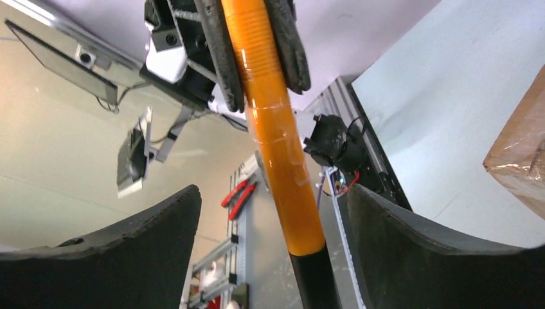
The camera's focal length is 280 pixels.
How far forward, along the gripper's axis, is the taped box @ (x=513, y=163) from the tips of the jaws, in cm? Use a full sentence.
The forward distance from the fingertips along the tool axis to the taped box @ (x=513, y=163) is 5.5 centimeters.
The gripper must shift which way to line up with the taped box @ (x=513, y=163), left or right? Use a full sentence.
In the photo, the taped box @ (x=513, y=163) is found to the right of the gripper.
